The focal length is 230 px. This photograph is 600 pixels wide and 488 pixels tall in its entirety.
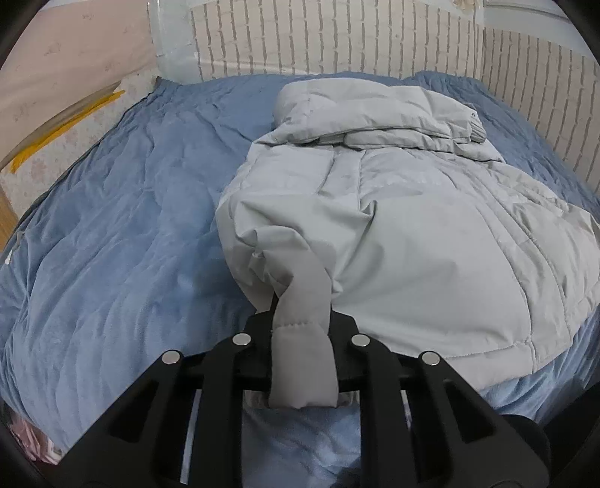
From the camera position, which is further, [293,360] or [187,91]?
[187,91]

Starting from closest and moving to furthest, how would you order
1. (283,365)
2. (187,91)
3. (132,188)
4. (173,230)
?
(283,365), (173,230), (132,188), (187,91)

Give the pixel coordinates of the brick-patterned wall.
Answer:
(338, 38)

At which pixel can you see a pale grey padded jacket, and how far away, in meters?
(431, 244), 0.124 meters

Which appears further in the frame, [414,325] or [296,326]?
[414,325]

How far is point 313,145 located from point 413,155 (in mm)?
144

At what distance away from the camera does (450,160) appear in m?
0.288

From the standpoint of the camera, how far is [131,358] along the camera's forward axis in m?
0.137

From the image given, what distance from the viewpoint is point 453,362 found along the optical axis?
111mm

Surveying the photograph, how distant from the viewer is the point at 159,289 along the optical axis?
0.622 feet

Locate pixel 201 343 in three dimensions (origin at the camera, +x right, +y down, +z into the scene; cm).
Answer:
(-7.2, 7.8, 15.3)

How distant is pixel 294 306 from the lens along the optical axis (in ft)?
0.275

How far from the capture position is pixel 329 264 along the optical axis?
0.395ft

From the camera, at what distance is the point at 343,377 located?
2.42 inches

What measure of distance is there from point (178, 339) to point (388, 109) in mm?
391

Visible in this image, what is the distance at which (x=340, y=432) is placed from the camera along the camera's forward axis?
115 millimetres

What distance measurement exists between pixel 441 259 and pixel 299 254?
0.282 feet

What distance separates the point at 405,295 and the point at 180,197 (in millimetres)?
313

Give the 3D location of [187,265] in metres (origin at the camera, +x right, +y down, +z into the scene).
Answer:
(-0.110, 0.025, 0.215)

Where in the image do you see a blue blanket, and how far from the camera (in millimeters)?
(112,233), 267 millimeters
